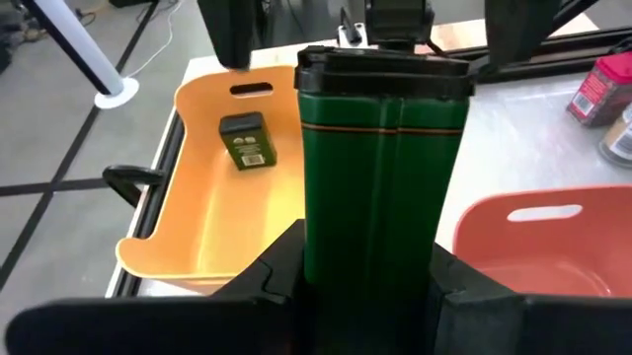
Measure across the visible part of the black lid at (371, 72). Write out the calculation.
Physical span ≈ 3.2 cm
Edge pixels: (296, 69), (469, 77)
Span in pixels = √((469 − 296)² + (77 − 69)²) = 173 px
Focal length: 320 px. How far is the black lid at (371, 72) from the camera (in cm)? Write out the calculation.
Distance from the camera = focal length × physical span / span in pixels = 320 × 3.2 / 173 = 5.9 cm
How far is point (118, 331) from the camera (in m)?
0.035
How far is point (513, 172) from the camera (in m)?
0.414
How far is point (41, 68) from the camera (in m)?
2.581
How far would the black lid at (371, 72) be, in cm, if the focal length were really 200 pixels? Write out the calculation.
Distance from the camera = focal length × physical span / span in pixels = 200 × 3.2 / 173 = 3.7 cm
